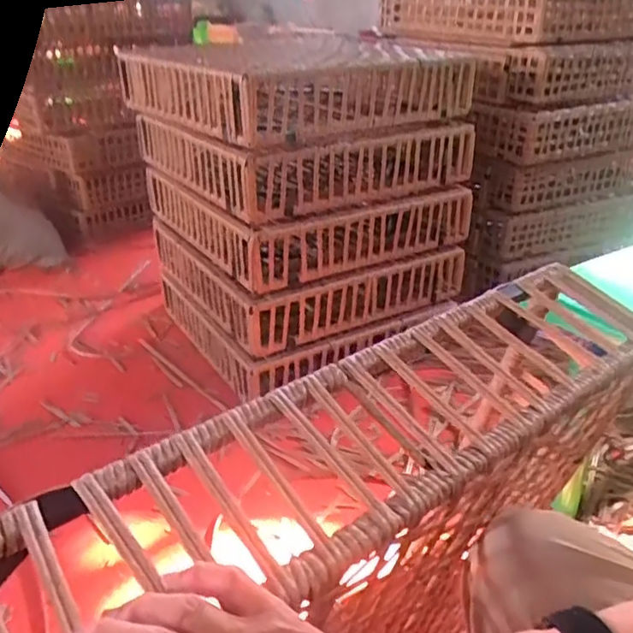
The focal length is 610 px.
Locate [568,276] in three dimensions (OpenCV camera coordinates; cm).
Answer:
(25.2, -4.0, 60.9)

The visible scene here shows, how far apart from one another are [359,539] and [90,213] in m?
2.123

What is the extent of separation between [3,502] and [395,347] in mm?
1005

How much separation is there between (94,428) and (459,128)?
3.598ft

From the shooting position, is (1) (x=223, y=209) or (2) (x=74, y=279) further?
(2) (x=74, y=279)

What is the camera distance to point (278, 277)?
1319 millimetres

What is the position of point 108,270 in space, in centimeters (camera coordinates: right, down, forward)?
(-70.2, -15.4, 205.3)

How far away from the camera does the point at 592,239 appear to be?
2.182m

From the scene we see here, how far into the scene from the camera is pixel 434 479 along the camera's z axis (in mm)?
397

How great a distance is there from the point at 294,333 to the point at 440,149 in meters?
0.532

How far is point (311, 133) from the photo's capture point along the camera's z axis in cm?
116.6

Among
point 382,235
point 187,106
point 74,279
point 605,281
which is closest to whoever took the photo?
point 605,281

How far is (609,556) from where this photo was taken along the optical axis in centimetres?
46.7

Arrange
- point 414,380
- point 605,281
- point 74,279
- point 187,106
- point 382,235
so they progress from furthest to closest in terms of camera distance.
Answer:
1. point 74,279
2. point 382,235
3. point 187,106
4. point 605,281
5. point 414,380

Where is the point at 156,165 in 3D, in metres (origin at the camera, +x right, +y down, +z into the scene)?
(-0.397, -0.374, 1.509)

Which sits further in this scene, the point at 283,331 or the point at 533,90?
the point at 533,90

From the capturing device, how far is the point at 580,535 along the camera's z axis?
1.590 feet

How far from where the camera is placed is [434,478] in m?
0.397

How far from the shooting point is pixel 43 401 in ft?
4.743

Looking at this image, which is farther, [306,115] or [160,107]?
[160,107]

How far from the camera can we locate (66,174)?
2.171m

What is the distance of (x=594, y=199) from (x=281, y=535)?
1564mm

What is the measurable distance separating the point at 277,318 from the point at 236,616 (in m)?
1.063
